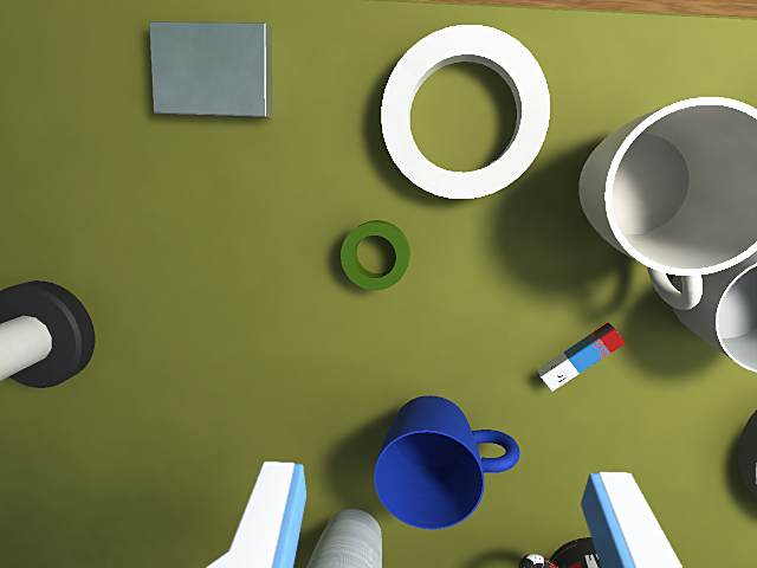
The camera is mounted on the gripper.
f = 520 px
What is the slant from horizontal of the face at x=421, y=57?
~0°
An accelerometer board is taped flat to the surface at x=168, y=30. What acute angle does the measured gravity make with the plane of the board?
~90°
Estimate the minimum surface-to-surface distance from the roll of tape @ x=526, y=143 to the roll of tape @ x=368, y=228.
~4 cm
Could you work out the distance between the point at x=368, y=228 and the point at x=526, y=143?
~12 cm
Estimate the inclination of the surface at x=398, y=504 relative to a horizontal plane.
~87°
